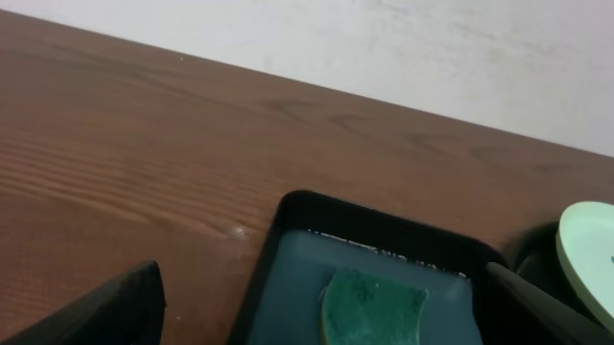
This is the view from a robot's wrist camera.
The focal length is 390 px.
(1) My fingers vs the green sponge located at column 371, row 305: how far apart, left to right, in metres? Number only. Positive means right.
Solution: 0.033
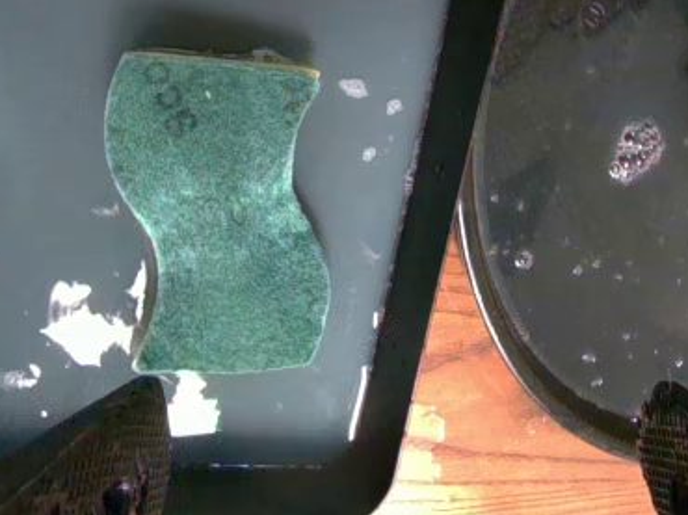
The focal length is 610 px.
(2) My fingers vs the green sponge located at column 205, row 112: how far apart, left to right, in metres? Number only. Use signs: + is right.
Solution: -0.070
